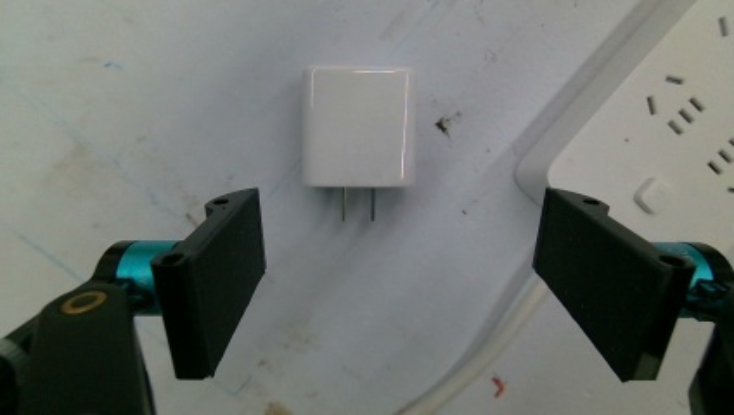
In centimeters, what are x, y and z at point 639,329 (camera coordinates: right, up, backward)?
(5.3, -2.4, -7.2)

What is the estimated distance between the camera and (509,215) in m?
0.184

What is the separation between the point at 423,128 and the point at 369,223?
52 mm

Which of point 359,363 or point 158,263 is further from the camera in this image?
point 359,363

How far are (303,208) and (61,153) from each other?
113 millimetres

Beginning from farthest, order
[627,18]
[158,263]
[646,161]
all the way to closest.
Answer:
1. [627,18]
2. [646,161]
3. [158,263]

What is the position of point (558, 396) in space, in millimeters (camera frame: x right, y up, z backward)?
(100, -99, -195)

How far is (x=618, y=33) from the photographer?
0.586 ft

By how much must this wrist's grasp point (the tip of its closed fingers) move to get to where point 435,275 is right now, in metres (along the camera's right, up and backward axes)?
(0.024, -0.026, -0.072)

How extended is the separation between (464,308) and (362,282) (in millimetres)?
53

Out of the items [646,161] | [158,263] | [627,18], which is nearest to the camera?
[158,263]

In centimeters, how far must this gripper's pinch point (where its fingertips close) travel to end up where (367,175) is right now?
4.4

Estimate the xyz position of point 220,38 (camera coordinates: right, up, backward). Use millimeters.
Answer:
(-66, 77, -170)

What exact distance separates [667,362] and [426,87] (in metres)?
0.191

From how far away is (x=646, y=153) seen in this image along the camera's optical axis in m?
0.155

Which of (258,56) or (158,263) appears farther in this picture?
(258,56)

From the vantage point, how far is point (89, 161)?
0.171 m

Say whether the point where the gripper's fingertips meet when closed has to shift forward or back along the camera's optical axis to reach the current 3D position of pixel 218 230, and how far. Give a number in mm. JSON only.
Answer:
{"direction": "back", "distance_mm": 29}

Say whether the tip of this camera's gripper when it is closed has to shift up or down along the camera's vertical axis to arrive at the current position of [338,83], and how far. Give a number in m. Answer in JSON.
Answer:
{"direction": "up", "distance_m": 0.056}

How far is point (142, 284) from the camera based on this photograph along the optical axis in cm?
7.7

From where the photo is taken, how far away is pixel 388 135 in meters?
0.150

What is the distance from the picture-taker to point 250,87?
0.172 m

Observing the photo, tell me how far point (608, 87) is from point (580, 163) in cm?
3.7

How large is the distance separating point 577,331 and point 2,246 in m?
0.282

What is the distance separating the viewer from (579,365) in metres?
0.194

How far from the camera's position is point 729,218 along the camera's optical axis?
16.0cm
